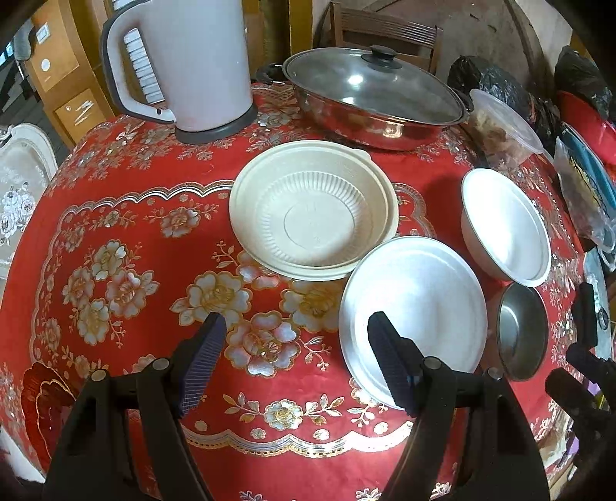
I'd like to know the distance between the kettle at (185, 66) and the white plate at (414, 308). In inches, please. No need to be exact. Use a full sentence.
The 3D distance between the kettle at (185, 66) and the white plate at (414, 308) comes to 14 inches.
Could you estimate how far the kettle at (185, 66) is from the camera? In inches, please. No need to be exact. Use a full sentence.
From the viewpoint of this photo, the kettle at (185, 66) is 8 inches away.
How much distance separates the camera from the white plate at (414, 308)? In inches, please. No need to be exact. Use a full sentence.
The distance between the lens and the white plate at (414, 308) is 8 inches.
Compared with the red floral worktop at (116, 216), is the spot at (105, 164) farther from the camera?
Yes
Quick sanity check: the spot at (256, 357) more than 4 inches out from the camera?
Yes
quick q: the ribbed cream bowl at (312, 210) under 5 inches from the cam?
No
